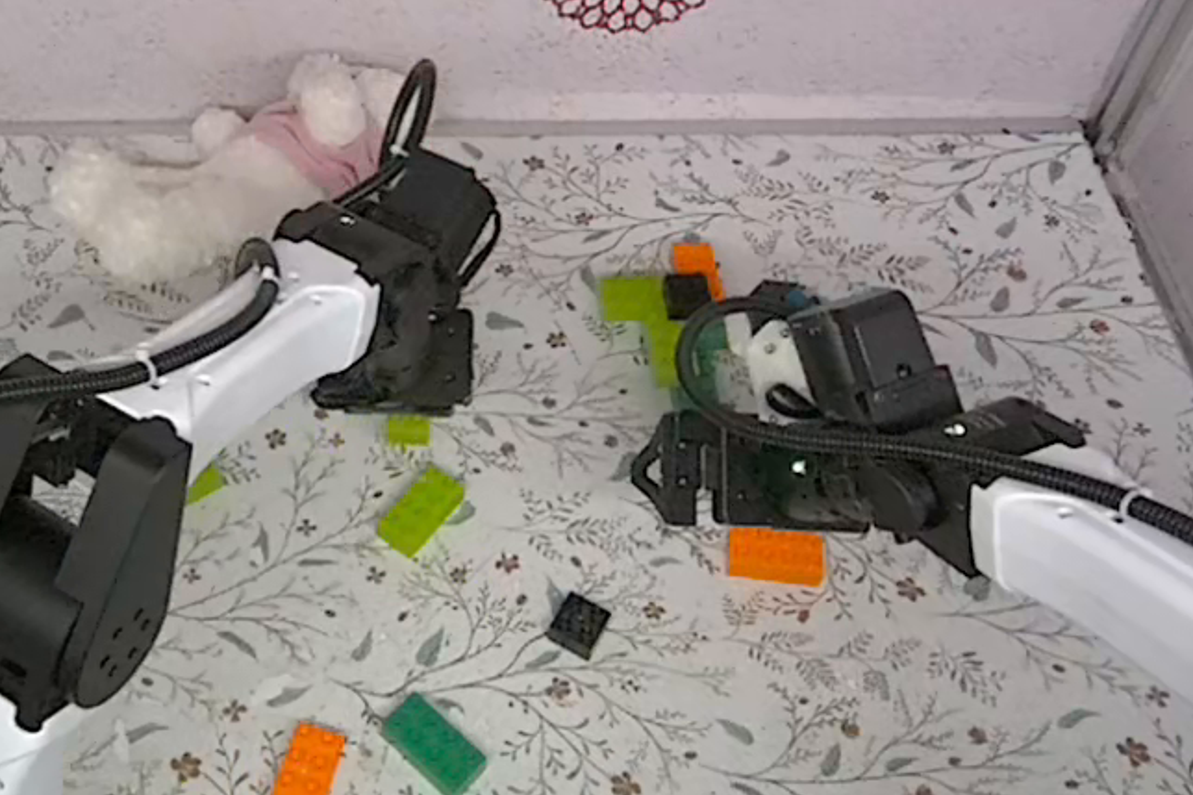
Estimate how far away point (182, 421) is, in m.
0.58
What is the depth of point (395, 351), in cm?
81.5
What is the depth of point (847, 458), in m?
0.73
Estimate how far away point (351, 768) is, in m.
0.88
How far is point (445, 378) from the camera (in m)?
0.90
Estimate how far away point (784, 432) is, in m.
0.79
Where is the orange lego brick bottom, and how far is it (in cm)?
(297, 794), 85.6 cm
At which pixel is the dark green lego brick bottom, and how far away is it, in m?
(443, 757), 0.871 m
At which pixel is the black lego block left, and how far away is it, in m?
(578, 625), 0.922 m
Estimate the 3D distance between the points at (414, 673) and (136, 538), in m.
0.42
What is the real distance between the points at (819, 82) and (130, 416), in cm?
87.6
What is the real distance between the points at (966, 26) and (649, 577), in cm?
58.9
